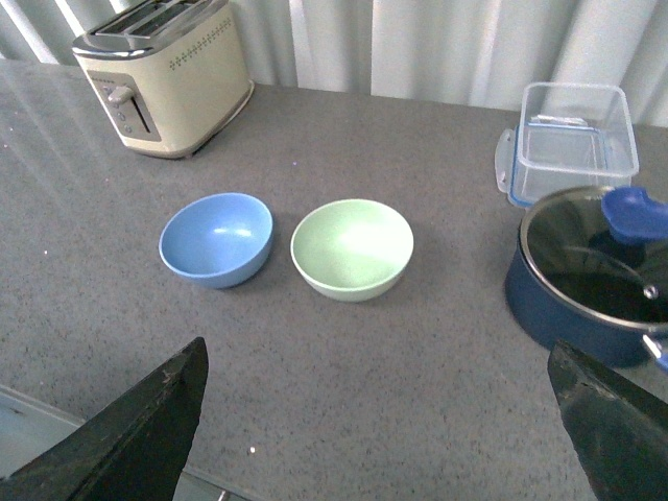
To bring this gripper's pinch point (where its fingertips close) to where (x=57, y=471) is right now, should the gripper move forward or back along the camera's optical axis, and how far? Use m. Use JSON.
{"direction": "back", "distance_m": 0.040}

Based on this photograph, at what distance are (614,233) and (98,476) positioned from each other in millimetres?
391

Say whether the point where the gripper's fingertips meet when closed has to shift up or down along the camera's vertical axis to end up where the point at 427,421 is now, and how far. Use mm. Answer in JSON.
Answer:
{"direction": "down", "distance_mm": 127}

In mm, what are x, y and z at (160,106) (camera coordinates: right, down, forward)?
(-248, -211, 587)

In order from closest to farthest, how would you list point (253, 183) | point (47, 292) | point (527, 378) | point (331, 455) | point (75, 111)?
point (331, 455), point (527, 378), point (47, 292), point (253, 183), point (75, 111)

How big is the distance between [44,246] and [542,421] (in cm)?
63.8

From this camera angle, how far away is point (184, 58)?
58.9 centimetres

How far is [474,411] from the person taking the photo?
37.5cm

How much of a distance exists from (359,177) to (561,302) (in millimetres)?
340

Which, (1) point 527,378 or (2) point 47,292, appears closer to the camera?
(1) point 527,378

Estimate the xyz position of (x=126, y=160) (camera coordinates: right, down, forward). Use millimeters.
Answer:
(-344, -158, 685)

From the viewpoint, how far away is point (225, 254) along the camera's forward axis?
1.715 feet

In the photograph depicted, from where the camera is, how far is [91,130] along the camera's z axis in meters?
0.755

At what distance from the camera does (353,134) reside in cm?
68.0

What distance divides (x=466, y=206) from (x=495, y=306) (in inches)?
6.22

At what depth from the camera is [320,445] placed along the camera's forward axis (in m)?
0.369

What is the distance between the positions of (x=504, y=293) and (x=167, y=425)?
0.432 meters

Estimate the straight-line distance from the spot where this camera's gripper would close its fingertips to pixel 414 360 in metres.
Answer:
0.331

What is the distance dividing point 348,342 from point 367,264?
0.105 meters

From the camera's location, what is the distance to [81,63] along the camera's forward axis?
561 millimetres

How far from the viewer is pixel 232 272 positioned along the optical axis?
1.452ft

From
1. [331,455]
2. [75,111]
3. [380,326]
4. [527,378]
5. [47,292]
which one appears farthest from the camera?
[75,111]

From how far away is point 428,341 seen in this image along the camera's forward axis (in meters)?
0.425

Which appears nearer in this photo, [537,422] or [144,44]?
[537,422]

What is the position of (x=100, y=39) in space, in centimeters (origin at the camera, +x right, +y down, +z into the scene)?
(-32.0, -29.6, 56.3)

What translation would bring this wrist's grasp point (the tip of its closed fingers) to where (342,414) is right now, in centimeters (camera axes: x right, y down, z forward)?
(0.0, 12.6, 28.4)

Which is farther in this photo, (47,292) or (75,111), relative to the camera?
(75,111)
